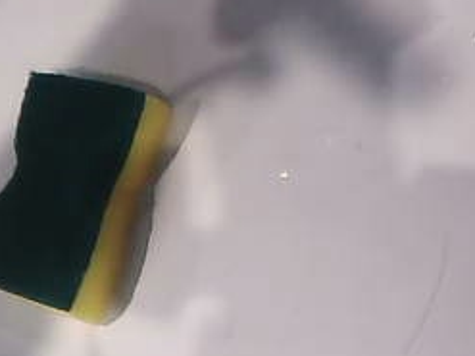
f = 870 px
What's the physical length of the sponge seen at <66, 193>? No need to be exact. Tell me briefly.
The actual length of the sponge seen at <66, 193> is close to 4 inches.
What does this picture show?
A dark green and yellow sponge lies at the left of a smooth, pale surface with some blurry shadows and reflections on it.
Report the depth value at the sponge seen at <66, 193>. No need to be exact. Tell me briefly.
The sponge seen at <66, 193> sits 15 inches from the camera.
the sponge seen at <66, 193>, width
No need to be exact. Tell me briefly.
The span of the sponge seen at <66, 193> from edge to edge is 3 inches.
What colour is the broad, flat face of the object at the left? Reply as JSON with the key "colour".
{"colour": "dark green"}
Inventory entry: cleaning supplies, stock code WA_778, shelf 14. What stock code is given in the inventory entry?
WA_778
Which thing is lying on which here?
The sponge is lying on a smooth, pale surface.
